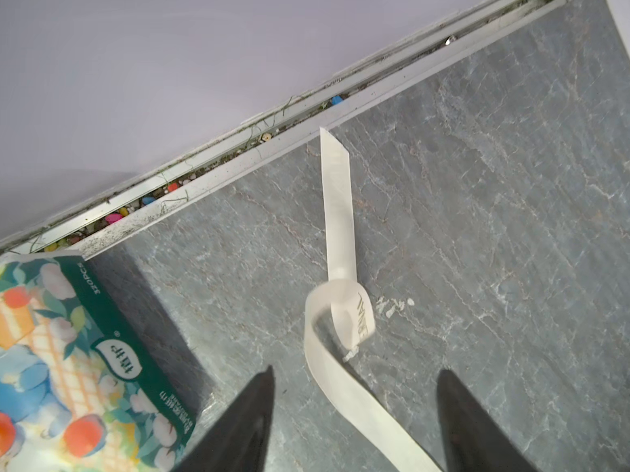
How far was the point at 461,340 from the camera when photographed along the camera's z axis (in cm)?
25.0

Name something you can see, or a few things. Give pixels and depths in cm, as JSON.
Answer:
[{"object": "colourful tissue box", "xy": [40, 364], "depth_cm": 15.4}, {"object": "ribbon", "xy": [336, 205], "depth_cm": 23.8}]

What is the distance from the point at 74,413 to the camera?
15.5cm

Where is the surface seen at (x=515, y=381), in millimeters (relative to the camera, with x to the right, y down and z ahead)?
(207, 140, 257)

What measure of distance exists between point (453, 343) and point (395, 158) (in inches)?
6.87

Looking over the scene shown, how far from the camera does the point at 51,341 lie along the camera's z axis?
0.517 ft

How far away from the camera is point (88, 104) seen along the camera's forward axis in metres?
0.21

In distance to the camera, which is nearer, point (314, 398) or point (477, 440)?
point (477, 440)

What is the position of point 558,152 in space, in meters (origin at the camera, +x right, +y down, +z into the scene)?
(0.276, -0.088, 0.275)

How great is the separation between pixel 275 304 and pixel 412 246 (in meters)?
0.13

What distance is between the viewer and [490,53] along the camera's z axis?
0.876 ft

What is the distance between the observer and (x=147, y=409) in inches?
7.07

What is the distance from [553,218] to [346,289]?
24.7 cm

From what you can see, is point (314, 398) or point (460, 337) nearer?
point (314, 398)

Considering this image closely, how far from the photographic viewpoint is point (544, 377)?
0.26m

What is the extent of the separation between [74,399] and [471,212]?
0.31 meters

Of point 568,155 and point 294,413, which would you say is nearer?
point 294,413

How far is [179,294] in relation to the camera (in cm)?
22.0
